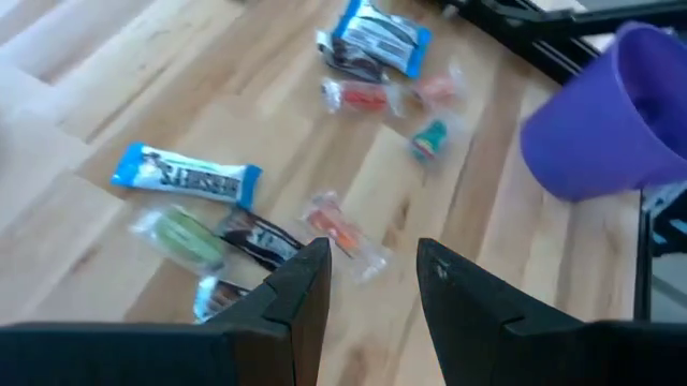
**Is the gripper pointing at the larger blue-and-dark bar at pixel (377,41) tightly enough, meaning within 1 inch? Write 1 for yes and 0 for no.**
0

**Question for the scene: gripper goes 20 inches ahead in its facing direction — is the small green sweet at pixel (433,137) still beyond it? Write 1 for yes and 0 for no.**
0

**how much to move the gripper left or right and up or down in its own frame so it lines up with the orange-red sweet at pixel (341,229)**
It's 0.5 inches left and 2.6 inches down.

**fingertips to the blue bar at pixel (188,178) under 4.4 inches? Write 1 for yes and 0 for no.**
0

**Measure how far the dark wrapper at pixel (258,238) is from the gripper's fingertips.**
roughly 6.0 inches

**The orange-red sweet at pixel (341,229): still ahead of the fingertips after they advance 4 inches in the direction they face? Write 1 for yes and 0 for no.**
1

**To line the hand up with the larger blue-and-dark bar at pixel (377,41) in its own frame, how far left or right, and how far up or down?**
Move 0.8 inches right and 3.2 inches up.

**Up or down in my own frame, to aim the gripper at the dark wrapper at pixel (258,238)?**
Shift down.

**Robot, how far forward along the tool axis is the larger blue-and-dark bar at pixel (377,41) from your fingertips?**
Estimated 10.6 inches.

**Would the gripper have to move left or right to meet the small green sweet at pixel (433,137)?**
Right, I think.

